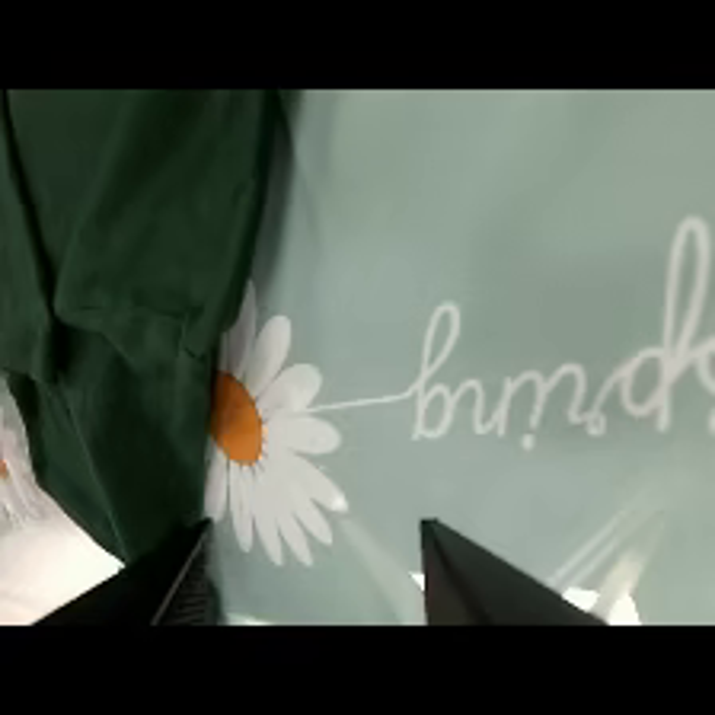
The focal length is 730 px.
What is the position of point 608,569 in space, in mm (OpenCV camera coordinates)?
(76, 44, 188)

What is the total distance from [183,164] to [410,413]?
0.117 m

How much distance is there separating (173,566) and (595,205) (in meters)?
0.122

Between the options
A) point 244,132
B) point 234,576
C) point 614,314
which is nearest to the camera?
point 614,314

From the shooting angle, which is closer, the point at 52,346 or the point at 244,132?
the point at 244,132

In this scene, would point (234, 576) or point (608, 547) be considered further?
point (234, 576)

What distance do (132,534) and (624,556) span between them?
0.232m

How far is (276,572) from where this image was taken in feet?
1.022

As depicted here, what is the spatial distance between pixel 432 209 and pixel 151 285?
5.15 inches

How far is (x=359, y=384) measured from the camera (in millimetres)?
234

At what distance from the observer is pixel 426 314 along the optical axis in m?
0.205

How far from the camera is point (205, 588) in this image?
18.6 centimetres

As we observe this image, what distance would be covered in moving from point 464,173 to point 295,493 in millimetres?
142

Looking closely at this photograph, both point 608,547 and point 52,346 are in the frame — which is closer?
point 608,547

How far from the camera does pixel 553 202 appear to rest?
168mm

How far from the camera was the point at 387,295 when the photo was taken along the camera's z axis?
0.213 m

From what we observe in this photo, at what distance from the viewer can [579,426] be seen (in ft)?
0.593

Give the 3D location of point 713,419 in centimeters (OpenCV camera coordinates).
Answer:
(8.6, 0.5, 15.6)

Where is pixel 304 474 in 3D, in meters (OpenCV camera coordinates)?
(-0.002, 0.028, 0.272)

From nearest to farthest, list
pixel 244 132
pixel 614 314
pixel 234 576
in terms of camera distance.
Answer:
1. pixel 614 314
2. pixel 244 132
3. pixel 234 576

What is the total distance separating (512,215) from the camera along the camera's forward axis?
17.6 centimetres

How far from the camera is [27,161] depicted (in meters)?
0.322

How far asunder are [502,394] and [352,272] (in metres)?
0.059
